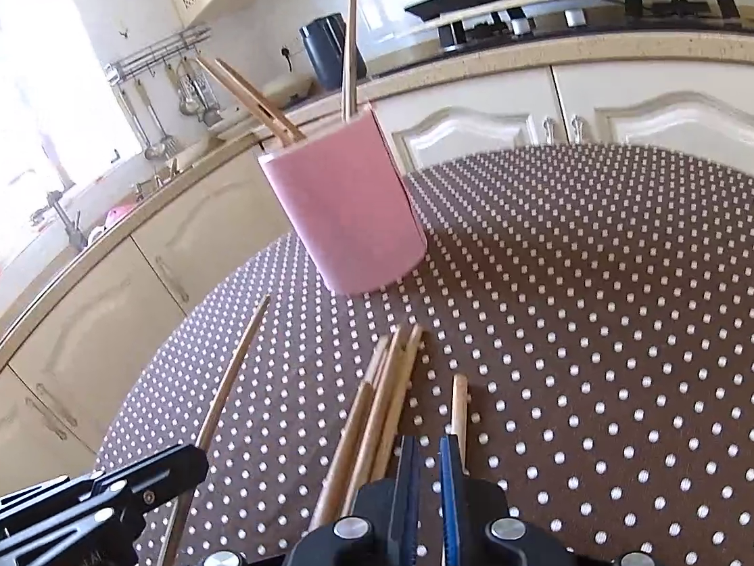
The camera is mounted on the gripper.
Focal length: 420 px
**What would you say the width of the pink cylindrical holder located at column 338, row 186 is? Tell me briefly.**
76 millimetres, roughly.

**How far is the pink cylindrical holder located at column 338, row 186 from where the picture was taken? Tell me briefly.**
Close to 230 millimetres.

